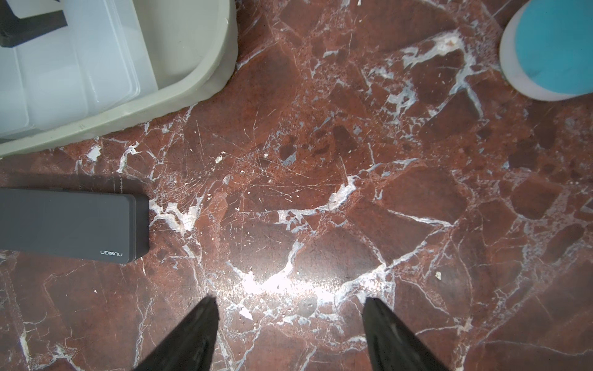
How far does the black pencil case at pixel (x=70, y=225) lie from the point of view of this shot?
The z-distance from the camera to the black pencil case at pixel (x=70, y=225) is 22.6 centimetres.
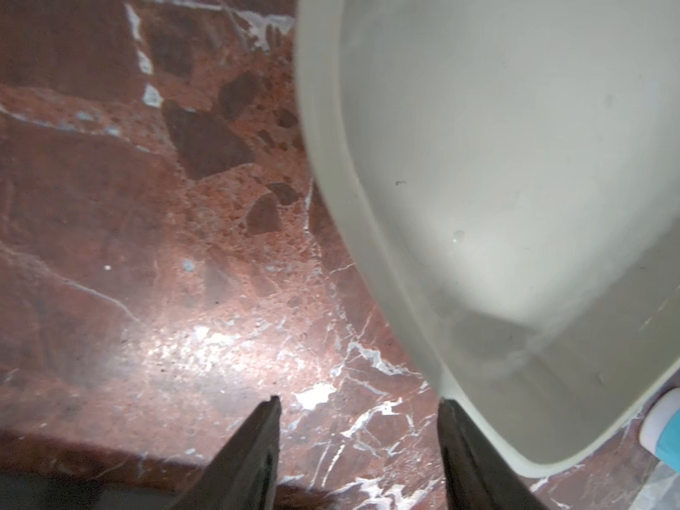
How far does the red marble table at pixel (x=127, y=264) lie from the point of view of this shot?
The z-distance from the camera to the red marble table at pixel (x=127, y=264) is 11.4 centimetres.
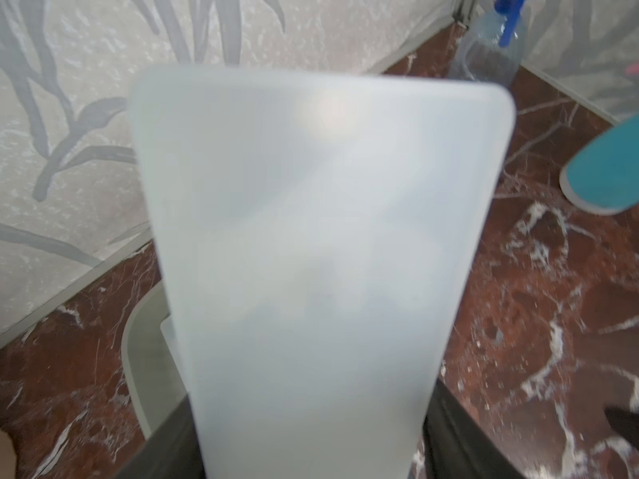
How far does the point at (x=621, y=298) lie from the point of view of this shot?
The z-distance from the camera to the point at (x=621, y=298) is 31.8 centimetres.
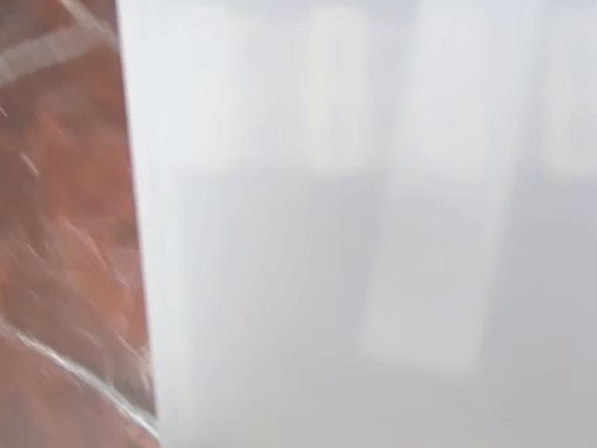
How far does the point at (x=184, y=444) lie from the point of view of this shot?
The z-distance from the camera to the point at (x=184, y=444) is 8.8 centimetres.
